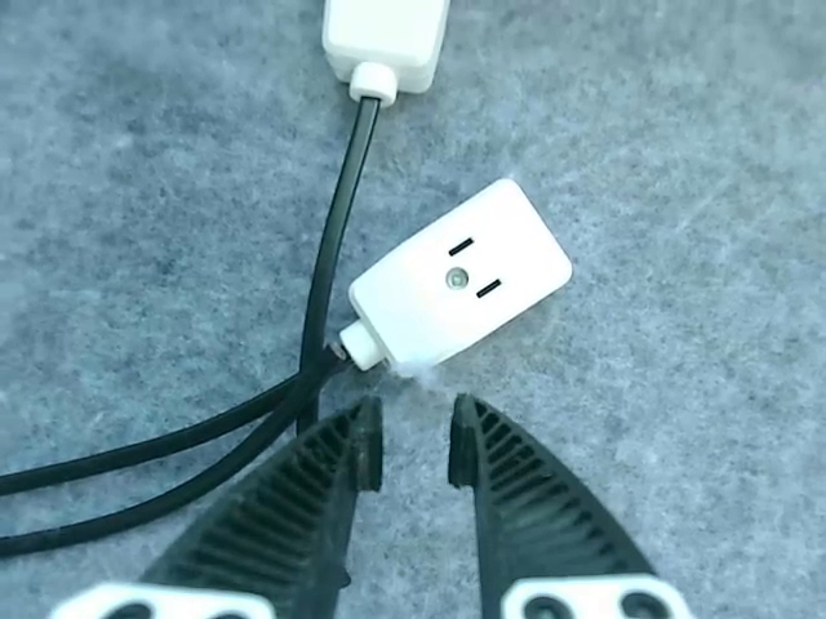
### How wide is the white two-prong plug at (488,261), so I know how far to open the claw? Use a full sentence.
For the white two-prong plug at (488,261), the width is 28 millimetres.

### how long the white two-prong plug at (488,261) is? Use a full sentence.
Based on the photo, the length of the white two-prong plug at (488,261) is estimated at 55 millimetres.

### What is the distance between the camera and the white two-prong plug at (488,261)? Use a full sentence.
Relative to the camera, the white two-prong plug at (488,261) sits at a depth of 136 millimetres.

